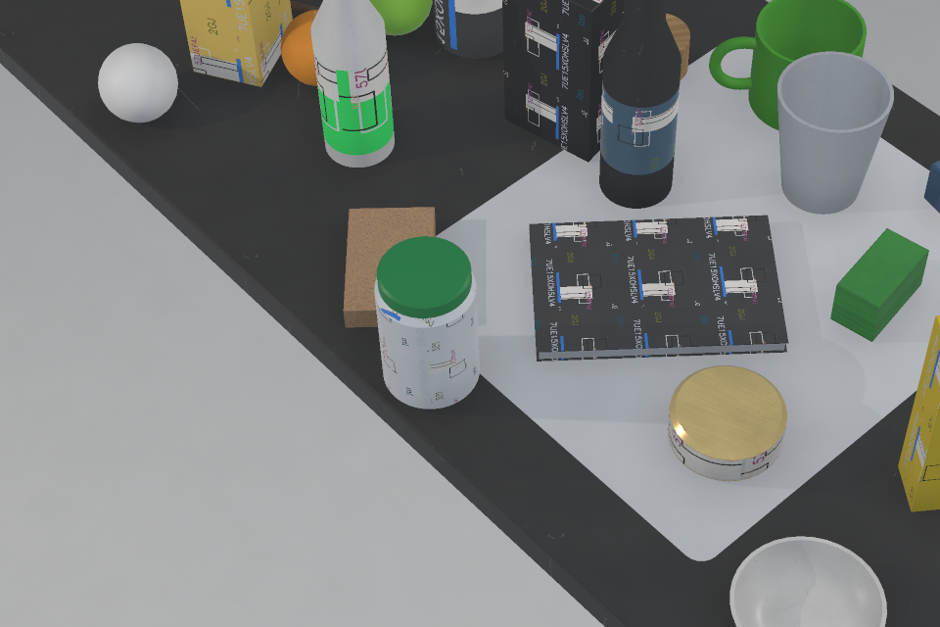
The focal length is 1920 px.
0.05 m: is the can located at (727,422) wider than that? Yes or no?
Yes
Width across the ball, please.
About 0.07 m
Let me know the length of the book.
About 0.19 m
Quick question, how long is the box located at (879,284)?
About 0.08 m
